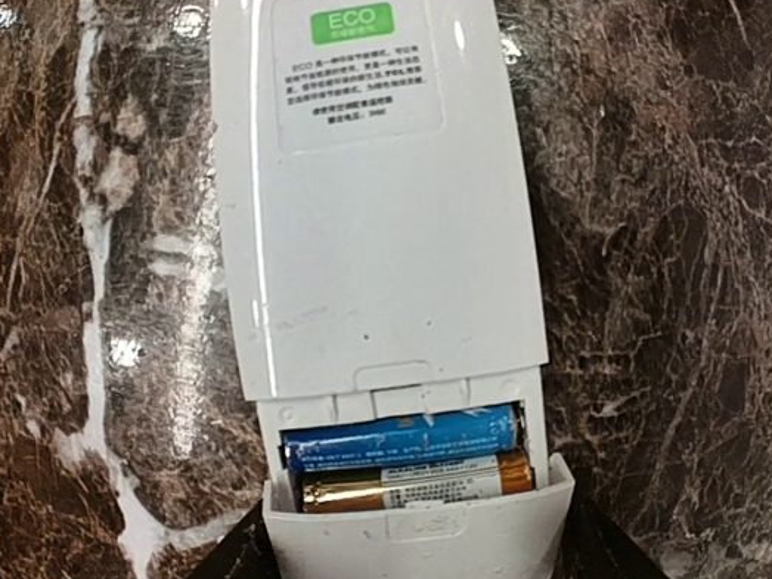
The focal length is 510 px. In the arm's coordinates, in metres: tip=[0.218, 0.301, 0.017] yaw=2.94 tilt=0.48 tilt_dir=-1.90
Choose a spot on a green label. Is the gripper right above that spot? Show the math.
Green label: at (359, 21)
Spot straight below the gripper: (425, 522)
Gap right in the picture ~ -0.012 m
Gap up in the picture ~ 0.095 m
Picture right, in the arm's axes = (cos(yaw), sin(yaw)) = (cos(2.94), sin(2.94)) = (-0.980, 0.200)
Picture up, in the arm's axes = (-sin(yaw), cos(yaw)) = (-0.200, -0.980)
Move = gap right * picture right + gap up * picture up = -0.012 * (-0.980, 0.200) + 0.095 * (-0.200, -0.980) = (-0.007, -0.096) m
New position = tip + move = (0.218, 0.301) + (-0.007, -0.096) = (0.211, 0.205) m
Length of the move = sqrt((-0.007)**2 + (-0.096)**2) = 0.096 m
Lined up (within 0.02 m)? 0.096 >= 0.02, so no
